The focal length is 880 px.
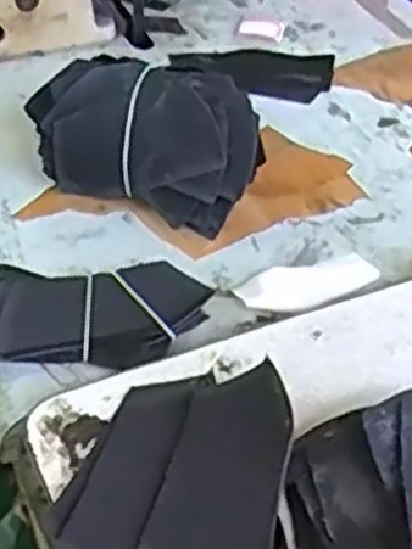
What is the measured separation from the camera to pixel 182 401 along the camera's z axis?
0.462 metres

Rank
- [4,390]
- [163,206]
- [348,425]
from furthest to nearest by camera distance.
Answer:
[163,206] → [4,390] → [348,425]

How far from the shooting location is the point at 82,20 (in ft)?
2.526

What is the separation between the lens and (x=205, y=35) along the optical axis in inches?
31.83

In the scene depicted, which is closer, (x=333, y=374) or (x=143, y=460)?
(x=143, y=460)

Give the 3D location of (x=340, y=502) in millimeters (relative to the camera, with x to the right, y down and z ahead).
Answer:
(64, 109, 416)

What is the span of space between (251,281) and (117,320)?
9.1 cm

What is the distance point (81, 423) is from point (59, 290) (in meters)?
0.109

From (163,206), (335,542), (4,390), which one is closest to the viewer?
(335,542)

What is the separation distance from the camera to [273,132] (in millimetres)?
698

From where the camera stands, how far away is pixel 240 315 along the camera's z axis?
1.780 feet

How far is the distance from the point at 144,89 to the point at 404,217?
0.673 feet

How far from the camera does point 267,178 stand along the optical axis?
0.659 metres

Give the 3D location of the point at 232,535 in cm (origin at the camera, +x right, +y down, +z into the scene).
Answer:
(1.2, 12.1, 40.6)

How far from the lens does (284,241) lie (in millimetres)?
601

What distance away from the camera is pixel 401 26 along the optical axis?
84.6cm

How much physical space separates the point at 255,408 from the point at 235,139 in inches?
7.80

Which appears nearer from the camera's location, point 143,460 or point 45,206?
point 143,460

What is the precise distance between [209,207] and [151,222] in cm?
5.0

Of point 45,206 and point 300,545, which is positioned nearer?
point 300,545

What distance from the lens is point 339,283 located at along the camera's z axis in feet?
1.863

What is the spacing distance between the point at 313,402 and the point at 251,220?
7.21 inches

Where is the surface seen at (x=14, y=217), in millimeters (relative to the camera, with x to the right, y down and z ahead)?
(-132, -39, 612)
